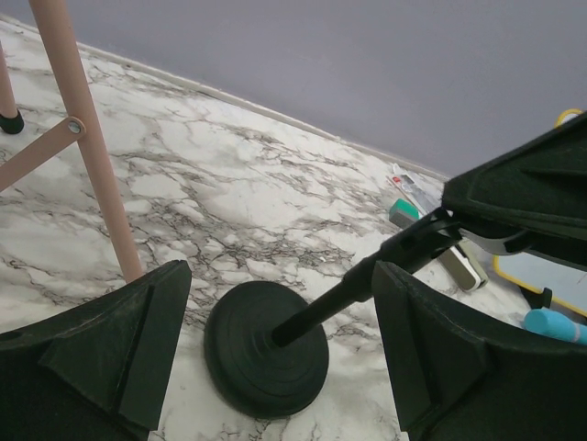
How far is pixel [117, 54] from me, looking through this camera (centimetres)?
55.9 centimetres.
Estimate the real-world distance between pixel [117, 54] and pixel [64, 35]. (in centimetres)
47.1 centimetres.
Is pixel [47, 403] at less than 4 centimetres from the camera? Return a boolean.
False
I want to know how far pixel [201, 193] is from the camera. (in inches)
16.3 inches.
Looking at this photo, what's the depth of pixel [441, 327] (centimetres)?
8.2 centimetres.
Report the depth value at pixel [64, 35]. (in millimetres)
161 millimetres.
